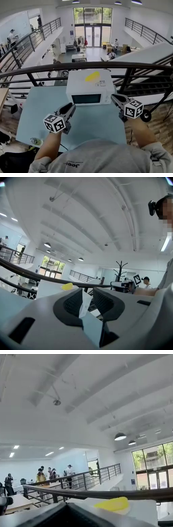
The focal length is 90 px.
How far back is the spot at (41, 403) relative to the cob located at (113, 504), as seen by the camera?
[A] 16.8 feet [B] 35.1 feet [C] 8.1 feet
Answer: [C] 8.1 feet
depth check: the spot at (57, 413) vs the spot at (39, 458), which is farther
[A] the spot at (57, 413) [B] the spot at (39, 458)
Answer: [B] the spot at (39, 458)
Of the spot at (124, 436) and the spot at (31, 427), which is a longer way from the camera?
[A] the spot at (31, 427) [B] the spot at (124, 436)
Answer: [B] the spot at (124, 436)
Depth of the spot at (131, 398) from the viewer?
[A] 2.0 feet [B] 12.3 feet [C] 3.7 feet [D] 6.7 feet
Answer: [B] 12.3 feet
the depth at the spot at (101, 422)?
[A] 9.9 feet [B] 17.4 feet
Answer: [B] 17.4 feet
